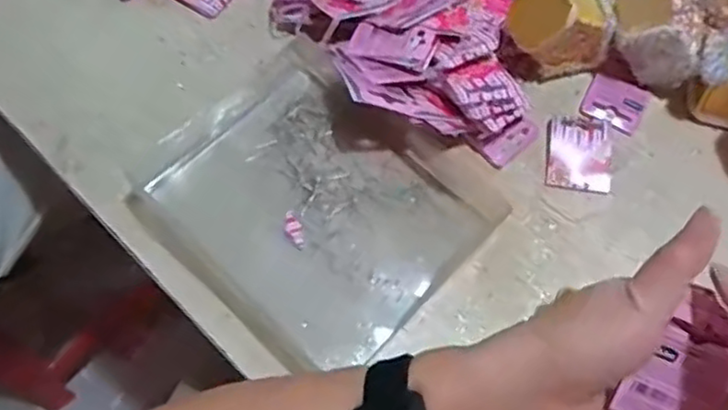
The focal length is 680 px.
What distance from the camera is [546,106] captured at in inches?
20.92

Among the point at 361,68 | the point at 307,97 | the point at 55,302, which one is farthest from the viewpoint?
the point at 55,302

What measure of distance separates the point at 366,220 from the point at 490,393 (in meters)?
0.211

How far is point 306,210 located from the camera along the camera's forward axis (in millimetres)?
492

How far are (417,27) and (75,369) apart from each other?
0.882m

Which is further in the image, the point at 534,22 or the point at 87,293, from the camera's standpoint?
the point at 87,293

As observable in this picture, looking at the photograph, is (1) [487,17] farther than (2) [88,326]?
No

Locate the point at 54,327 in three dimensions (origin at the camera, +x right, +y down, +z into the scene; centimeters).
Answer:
(-48.0, 19.0, 104.7)

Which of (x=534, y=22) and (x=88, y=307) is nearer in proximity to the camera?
(x=534, y=22)

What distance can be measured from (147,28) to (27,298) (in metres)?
0.609

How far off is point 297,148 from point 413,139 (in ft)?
0.291

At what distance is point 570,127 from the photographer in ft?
1.680

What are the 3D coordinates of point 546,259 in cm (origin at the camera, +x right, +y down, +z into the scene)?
(13.0, 3.9, 48.3)

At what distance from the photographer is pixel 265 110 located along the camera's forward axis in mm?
524

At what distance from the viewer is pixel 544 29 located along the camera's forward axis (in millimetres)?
477

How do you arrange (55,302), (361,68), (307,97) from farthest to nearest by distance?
(55,302)
(307,97)
(361,68)

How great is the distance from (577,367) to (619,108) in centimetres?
29.2

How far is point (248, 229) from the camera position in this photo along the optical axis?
48.7 centimetres

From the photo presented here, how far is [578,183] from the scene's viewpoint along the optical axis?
49.9 cm

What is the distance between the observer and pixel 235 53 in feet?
1.797

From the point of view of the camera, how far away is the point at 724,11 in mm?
508

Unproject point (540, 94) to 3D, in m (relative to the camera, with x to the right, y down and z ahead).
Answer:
(0.139, -0.087, 0.532)

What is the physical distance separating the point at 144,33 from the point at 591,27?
35.1cm
